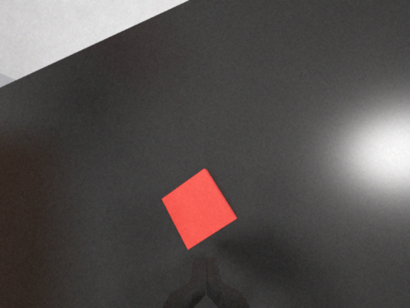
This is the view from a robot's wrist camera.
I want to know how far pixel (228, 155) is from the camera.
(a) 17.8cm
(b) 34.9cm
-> a
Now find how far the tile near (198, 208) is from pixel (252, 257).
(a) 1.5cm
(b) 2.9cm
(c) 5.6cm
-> c
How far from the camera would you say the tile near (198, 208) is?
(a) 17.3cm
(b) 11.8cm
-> a
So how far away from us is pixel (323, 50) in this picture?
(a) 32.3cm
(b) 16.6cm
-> b
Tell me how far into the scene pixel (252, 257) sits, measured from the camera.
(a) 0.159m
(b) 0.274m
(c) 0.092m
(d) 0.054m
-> a
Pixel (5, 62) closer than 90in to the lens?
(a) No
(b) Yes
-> b
